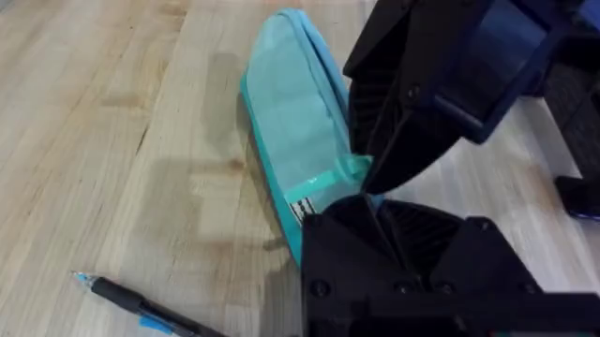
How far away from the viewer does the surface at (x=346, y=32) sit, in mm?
424 mm
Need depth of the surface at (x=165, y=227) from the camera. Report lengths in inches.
10.4 in
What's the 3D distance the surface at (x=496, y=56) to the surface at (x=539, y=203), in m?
0.281 m
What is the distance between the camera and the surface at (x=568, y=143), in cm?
38.7 cm
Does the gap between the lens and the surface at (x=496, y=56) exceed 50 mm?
yep
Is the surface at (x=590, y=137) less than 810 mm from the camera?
yep
